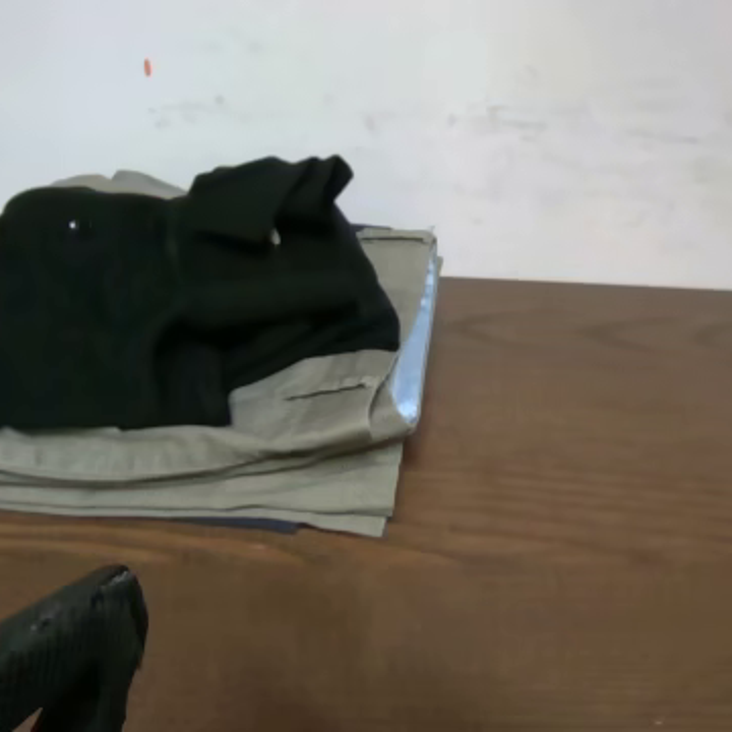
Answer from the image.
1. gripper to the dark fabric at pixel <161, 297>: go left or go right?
Left.
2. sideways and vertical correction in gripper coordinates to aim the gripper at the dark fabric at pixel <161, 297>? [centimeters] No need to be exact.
Left 15 centimeters, down 4 centimeters.
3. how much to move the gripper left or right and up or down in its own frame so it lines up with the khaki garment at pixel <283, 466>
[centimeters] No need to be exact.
Left 8 centimeters, down 11 centimeters.
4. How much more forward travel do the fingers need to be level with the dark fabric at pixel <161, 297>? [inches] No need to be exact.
10 inches.
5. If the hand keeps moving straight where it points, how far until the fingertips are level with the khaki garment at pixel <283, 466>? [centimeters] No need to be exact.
20 centimeters.
